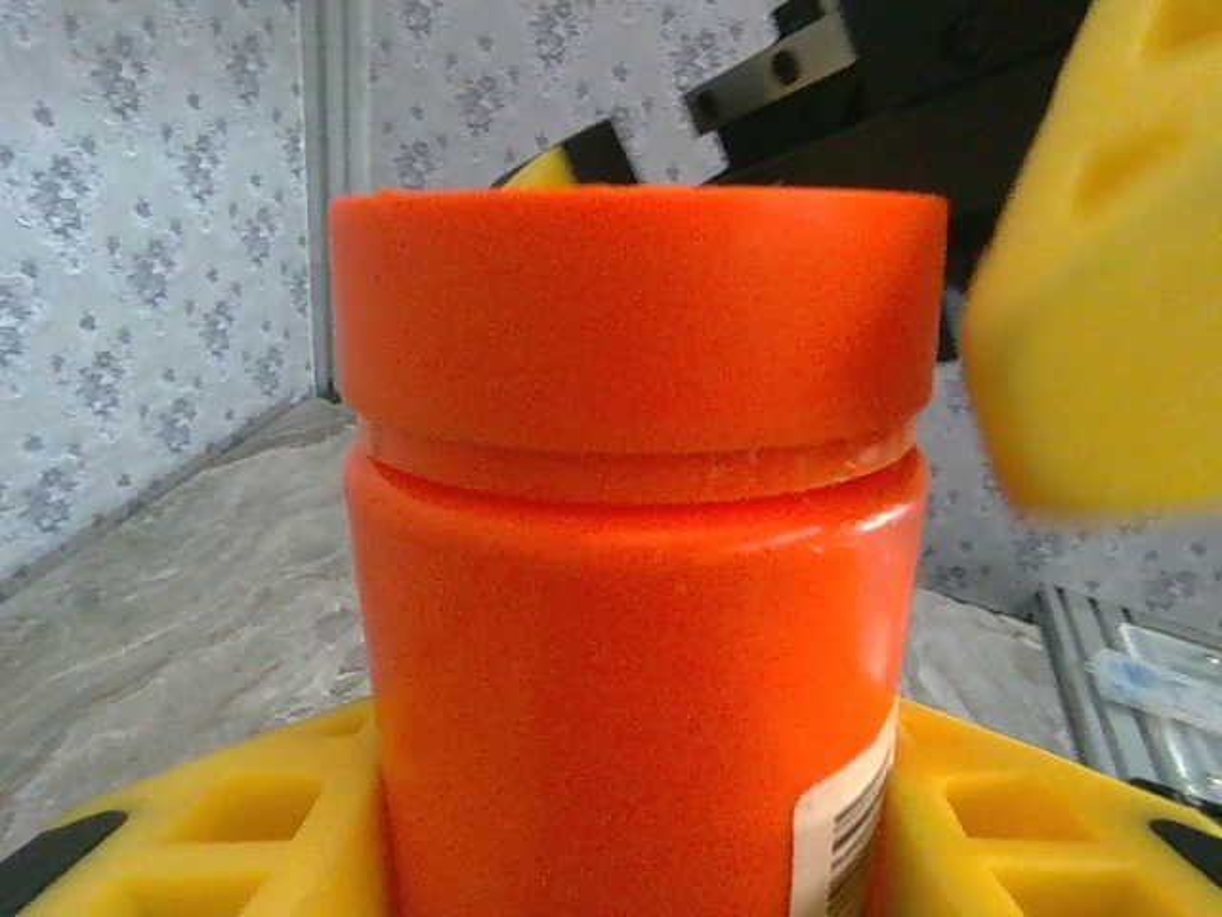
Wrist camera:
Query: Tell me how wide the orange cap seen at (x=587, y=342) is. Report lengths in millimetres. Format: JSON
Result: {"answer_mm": 19}
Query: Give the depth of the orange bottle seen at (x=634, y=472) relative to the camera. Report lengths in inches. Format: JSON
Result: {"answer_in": 1.8}
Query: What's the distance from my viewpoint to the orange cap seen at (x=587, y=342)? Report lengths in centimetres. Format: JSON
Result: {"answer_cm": 4.2}
